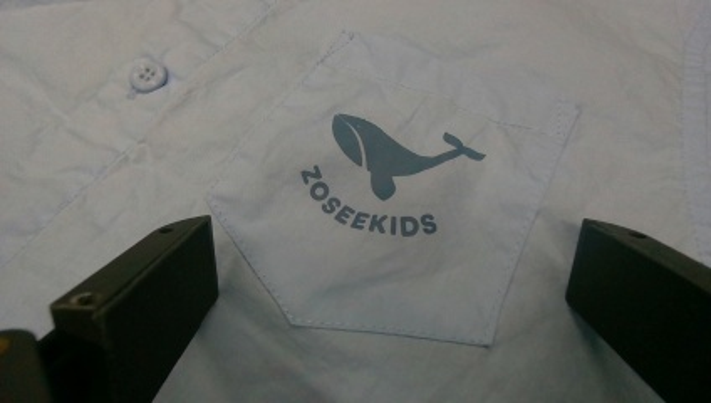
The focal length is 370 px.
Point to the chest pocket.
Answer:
(394, 209)

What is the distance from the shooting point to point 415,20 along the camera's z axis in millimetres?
145

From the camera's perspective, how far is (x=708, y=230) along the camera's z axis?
4.12 inches

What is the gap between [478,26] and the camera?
0.470 ft
